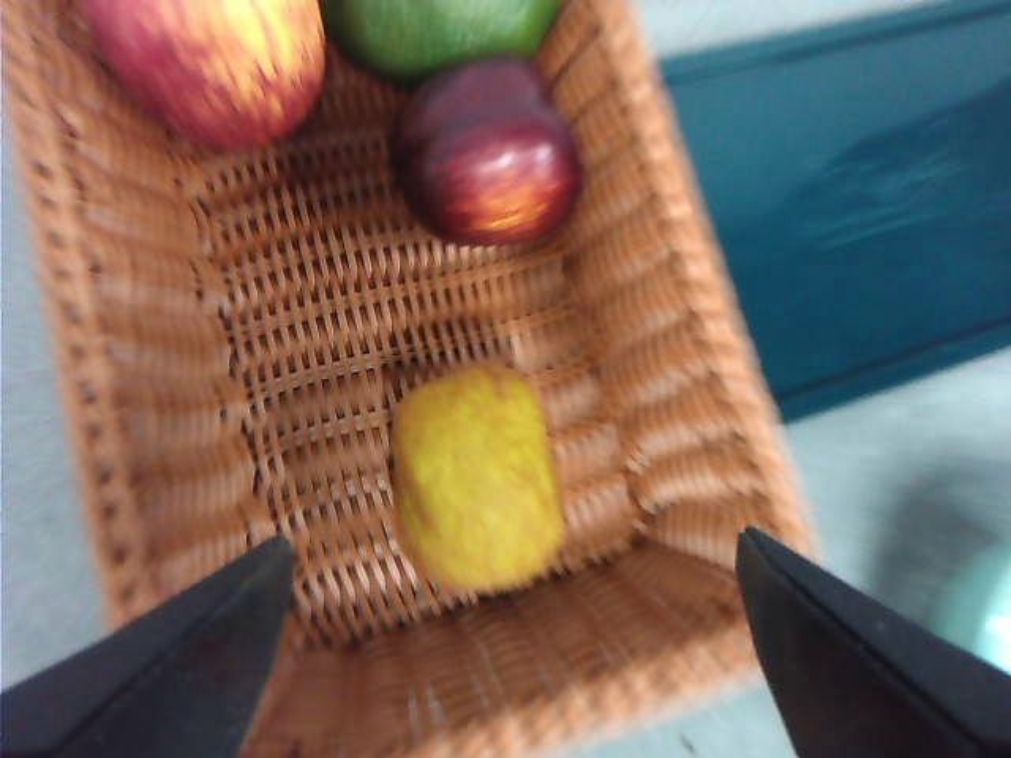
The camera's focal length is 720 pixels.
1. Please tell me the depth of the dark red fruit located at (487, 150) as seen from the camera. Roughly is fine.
Around 0.23 meters.
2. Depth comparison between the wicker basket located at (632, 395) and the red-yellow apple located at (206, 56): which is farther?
The wicker basket is more distant.
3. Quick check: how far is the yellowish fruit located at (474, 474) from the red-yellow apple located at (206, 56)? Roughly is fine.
They're about 0.15 meters apart.
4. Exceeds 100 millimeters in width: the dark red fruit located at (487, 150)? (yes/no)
No.
